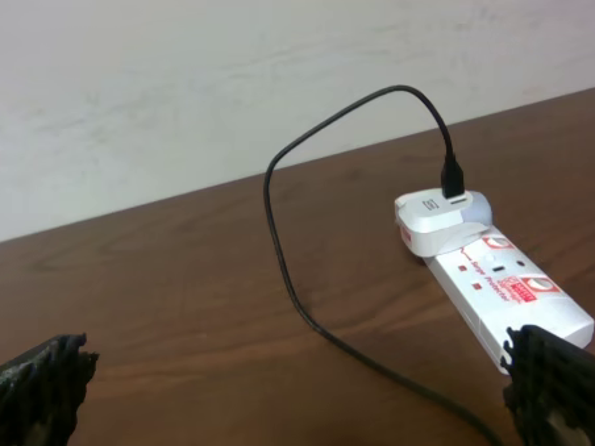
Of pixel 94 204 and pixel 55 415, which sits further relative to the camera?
pixel 94 204

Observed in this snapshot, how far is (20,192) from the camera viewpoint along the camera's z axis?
23.27 inches

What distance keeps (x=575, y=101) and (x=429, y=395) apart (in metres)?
0.520

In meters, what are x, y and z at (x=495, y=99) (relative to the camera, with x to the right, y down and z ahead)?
(0.286, -0.179, 0.618)

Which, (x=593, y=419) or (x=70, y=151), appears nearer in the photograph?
(x=593, y=419)

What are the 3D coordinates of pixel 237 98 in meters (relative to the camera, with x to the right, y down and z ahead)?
(-0.081, -0.168, 0.568)

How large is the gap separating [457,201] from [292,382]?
0.188 m

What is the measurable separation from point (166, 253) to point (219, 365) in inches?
7.85

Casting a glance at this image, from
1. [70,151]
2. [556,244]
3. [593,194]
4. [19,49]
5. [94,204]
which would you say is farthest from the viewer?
[94,204]

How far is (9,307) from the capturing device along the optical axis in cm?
47.0

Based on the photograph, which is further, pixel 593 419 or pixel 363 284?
pixel 363 284

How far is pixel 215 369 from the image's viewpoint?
1.075 ft

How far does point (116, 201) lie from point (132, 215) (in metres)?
0.037

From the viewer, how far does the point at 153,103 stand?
55.7 cm

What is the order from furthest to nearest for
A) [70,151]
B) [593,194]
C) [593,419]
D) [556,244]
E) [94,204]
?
[94,204] → [70,151] → [593,194] → [556,244] → [593,419]

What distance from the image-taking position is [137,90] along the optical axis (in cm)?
54.7

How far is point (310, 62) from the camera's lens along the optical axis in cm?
56.0

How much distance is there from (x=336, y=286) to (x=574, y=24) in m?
0.517

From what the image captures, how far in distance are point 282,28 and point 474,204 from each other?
0.342 metres

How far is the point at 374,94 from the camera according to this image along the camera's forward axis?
22.74 inches

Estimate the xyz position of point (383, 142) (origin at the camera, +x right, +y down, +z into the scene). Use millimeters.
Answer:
(124, -116, 618)

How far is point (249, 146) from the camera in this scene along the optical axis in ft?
1.980

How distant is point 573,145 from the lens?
49.1 centimetres
